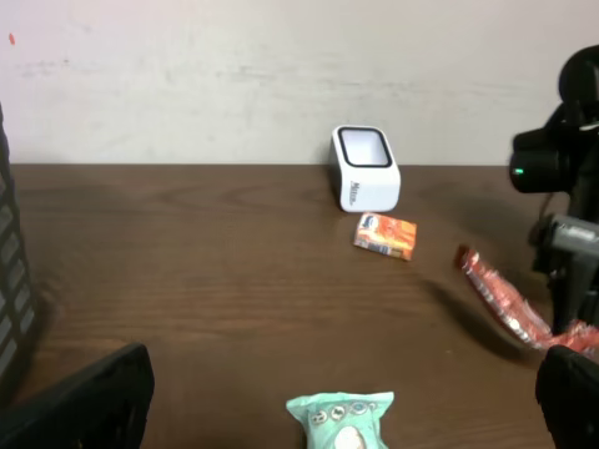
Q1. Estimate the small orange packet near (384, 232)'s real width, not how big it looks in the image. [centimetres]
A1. around 7.5 cm

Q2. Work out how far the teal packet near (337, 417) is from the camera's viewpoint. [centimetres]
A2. around 30.2 cm

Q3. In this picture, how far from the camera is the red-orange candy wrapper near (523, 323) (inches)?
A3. around 14.2 in

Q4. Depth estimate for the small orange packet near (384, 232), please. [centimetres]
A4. around 51.9 cm

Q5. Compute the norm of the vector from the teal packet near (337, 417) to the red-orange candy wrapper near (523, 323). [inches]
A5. around 7.3 in

